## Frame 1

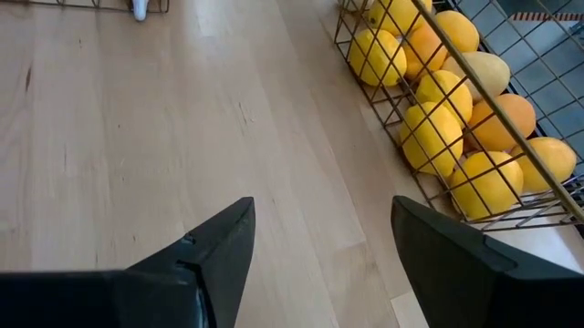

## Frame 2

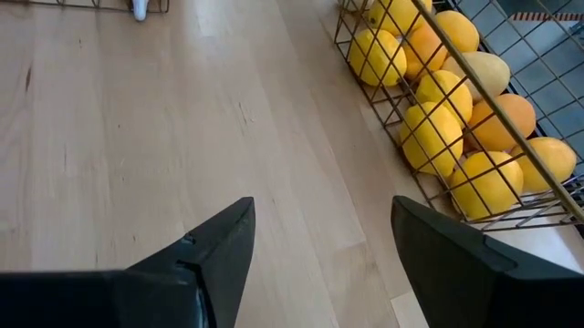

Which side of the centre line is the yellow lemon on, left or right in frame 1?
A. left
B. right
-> B. right
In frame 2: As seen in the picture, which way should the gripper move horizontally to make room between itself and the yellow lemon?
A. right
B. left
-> B. left
